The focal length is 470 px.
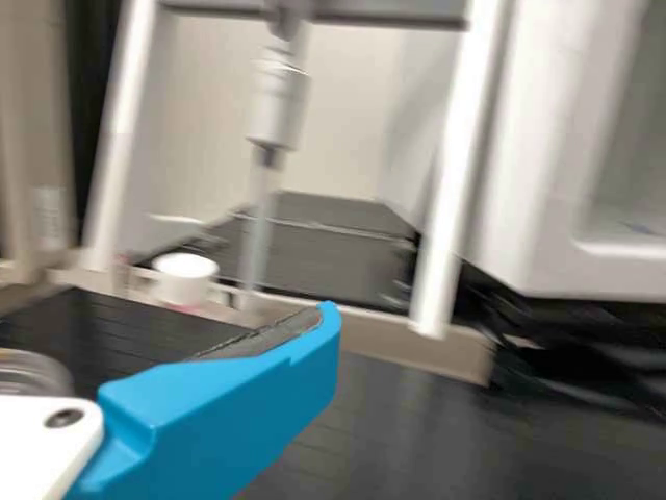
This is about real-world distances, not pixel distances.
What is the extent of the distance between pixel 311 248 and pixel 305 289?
0.122 metres

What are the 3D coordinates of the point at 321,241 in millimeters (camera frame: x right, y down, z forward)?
(-13, -9, 536)

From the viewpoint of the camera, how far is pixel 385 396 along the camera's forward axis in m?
0.261

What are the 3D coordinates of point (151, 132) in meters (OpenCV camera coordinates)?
(-0.154, -0.099, 0.399)

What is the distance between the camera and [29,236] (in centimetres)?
35.1

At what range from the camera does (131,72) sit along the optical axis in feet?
1.231

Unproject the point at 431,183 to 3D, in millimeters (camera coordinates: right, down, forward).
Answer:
(80, -53, 379)

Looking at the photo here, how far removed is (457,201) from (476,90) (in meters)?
0.083

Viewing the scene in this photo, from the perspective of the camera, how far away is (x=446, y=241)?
28.8cm

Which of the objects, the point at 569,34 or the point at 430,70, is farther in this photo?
the point at 430,70

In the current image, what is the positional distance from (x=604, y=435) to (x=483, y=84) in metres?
0.222

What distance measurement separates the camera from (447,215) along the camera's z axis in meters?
0.288

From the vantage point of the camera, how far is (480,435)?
0.776ft

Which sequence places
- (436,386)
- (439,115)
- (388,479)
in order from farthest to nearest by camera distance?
(439,115), (436,386), (388,479)

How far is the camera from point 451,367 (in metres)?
0.348

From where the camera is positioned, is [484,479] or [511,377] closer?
[484,479]

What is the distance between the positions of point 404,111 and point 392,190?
0.082m

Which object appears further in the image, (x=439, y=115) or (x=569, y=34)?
(x=439, y=115)

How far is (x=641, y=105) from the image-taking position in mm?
532

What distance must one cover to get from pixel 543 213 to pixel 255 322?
0.718ft

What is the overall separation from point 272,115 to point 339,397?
0.599ft

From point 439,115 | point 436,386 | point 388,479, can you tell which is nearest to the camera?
point 388,479

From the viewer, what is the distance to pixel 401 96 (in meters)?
0.518
